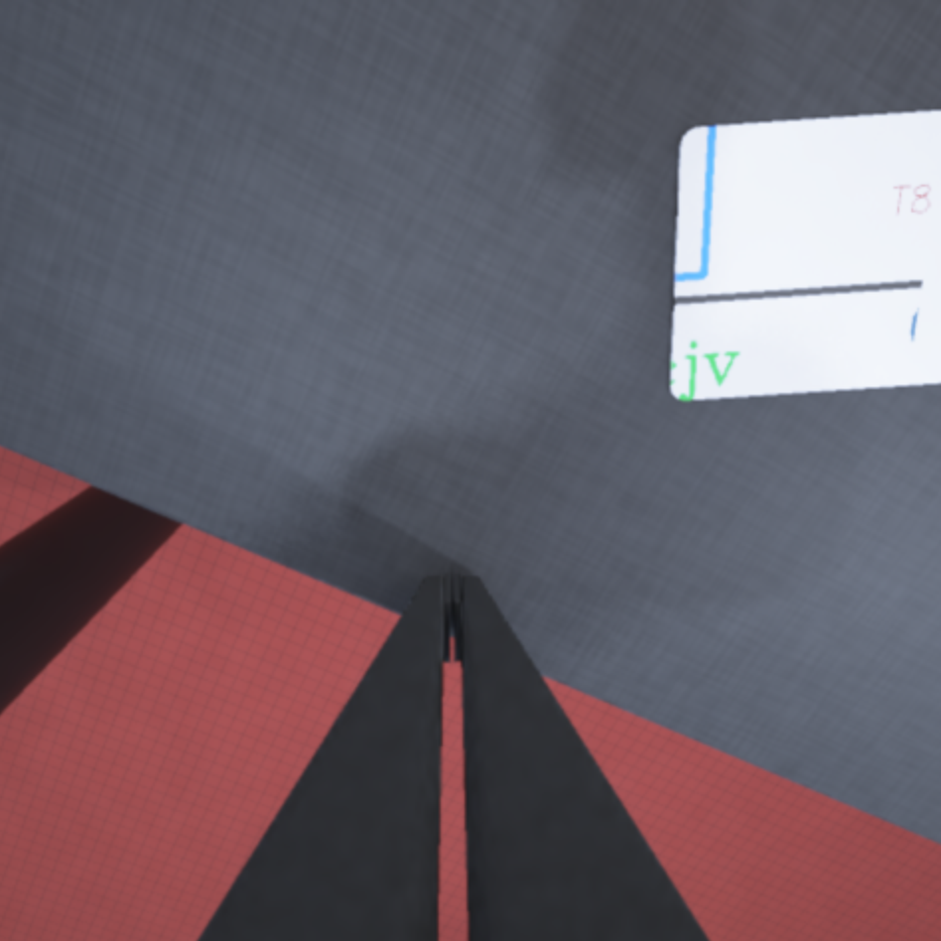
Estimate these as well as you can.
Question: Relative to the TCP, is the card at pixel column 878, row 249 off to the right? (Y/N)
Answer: Y

